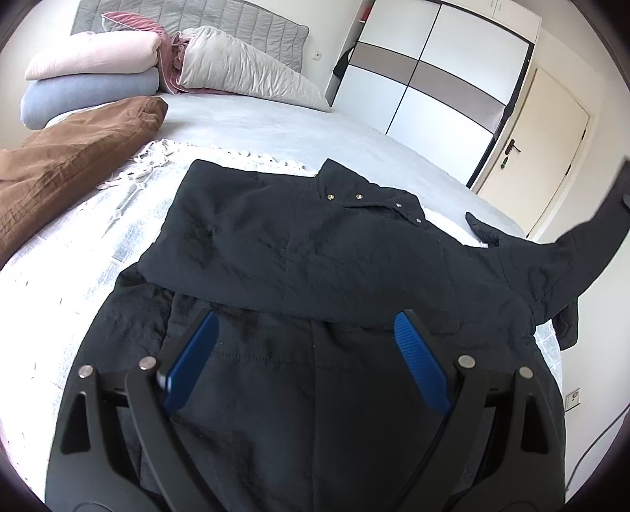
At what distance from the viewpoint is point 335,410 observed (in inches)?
5.16

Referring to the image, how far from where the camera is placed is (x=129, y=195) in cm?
25.0

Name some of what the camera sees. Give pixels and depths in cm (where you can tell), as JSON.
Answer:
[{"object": "grey bed", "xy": [275, 130], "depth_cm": 63.0}, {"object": "wardrobe", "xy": [437, 71], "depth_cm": 138.4}, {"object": "white throw", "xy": [79, 252]}, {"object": "grey pillow", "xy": [252, 75], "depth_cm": 87.0}, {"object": "brown pillow", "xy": [75, 173]}, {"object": "pink pillow", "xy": [94, 54]}]

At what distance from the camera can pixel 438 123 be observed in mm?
1584

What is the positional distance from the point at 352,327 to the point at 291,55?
77.12 inches

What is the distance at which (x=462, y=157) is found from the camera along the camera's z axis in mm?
1564

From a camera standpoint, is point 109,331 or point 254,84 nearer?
point 109,331

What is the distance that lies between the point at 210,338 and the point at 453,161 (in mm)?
2123

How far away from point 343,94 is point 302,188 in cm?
225.1

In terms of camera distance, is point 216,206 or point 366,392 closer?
point 366,392

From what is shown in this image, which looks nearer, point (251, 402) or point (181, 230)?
point (251, 402)

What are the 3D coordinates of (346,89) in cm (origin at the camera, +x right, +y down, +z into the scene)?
(40.3, -156.9, 200.2)

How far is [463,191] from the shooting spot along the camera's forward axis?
3.165 feet

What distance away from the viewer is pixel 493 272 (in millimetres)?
352

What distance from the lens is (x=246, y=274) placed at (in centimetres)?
18.5

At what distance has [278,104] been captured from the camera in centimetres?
99.4

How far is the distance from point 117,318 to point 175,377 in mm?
116

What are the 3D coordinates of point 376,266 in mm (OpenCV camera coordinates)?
(73, 19, 241)
